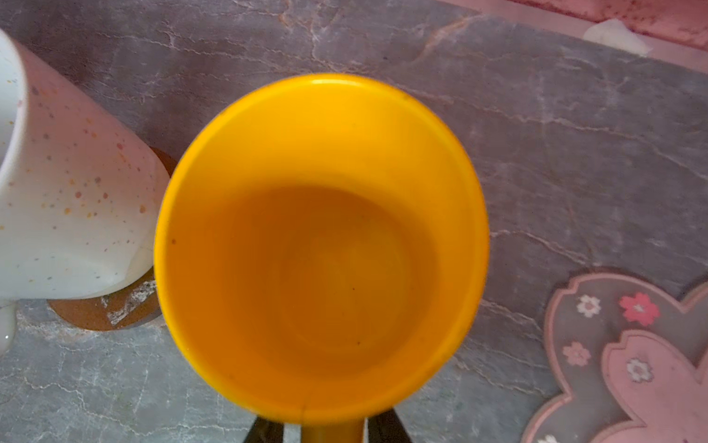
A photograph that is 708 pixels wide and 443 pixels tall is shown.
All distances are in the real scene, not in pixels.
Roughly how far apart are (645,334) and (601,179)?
0.074 m

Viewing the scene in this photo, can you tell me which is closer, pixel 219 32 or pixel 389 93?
pixel 389 93

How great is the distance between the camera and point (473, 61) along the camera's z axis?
0.209m

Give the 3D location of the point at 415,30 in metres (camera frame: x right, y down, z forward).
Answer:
(0.039, -0.116, 0.218)

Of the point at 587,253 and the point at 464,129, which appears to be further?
the point at 464,129

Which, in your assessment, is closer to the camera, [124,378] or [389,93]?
[389,93]

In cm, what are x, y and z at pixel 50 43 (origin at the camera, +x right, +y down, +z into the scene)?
(-24.6, -13.4, 23.3)

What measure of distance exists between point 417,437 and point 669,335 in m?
0.126

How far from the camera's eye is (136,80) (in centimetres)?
21.9

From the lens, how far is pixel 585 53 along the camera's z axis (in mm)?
207

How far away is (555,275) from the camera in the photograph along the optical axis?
0.569ft

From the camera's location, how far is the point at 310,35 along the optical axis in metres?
0.221

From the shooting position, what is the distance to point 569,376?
6.28 inches

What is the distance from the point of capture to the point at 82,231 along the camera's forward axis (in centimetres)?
10.9

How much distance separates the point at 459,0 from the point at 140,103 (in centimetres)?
23.4

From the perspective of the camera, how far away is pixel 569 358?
0.527ft

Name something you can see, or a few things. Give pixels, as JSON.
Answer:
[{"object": "yellow cup", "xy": [322, 247]}]

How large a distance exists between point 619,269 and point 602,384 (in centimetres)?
5.3
